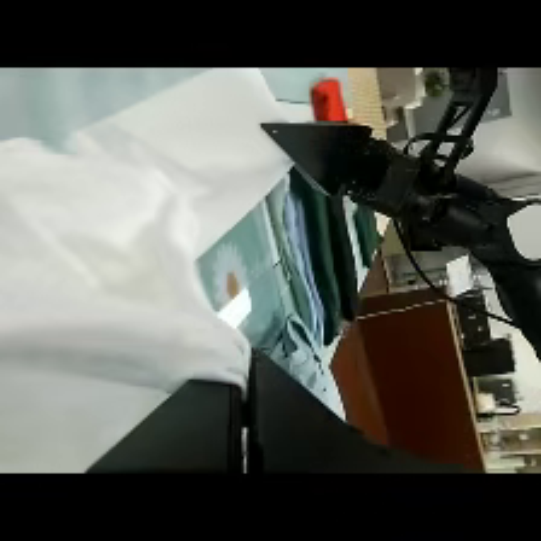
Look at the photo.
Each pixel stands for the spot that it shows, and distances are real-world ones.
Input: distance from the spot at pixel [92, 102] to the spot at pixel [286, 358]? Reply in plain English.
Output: Approximately 49.2 cm.
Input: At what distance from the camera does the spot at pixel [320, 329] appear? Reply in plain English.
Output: Close to 102.1 cm.
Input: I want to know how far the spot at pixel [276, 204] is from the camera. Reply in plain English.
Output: 93.1 cm.
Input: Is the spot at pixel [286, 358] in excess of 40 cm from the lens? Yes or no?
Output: yes
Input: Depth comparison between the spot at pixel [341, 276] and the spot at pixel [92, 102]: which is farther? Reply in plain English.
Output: The spot at pixel [341, 276] is further.
